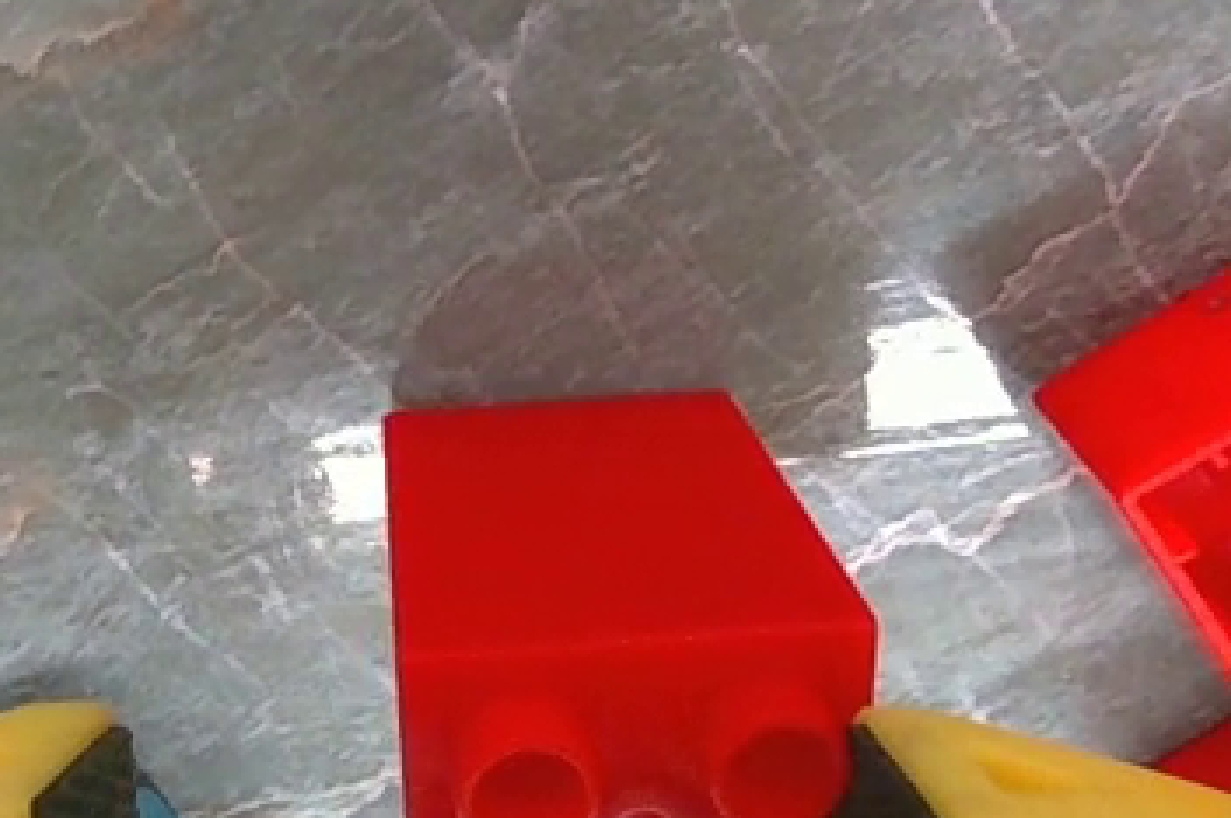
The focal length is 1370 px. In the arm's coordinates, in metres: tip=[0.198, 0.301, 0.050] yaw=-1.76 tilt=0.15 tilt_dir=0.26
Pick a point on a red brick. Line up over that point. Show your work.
Red brick: pixel (627, 700)
Spot straight below the gripper: (488, 764)
Offset right in the picture: about 0.009 m
Offset up in the picture: about 0.009 m
Picture right, in the arm's axes = (cos(yaw), sin(yaw)) = (cos(-1.76), sin(-1.76)) = (-0.188, -0.982)
Picture up, in the arm's axes = (-sin(yaw), cos(yaw)) = (0.982, -0.188)
Move = offset right * picture right + offset up * picture up = 0.009 * (-0.188, -0.982) + 0.009 * (0.982, -0.188) = (0.007, -0.011) m
Goal = tip + move = (0.198, 0.301) + (0.007, -0.011) = (0.205, 0.290) m
Distance to move = sqrt(0.007^2 + (-0.011)^2) = 0.013 m
Lined up before moving (within 0.02 m)? 0.013 < 0.02, so yes
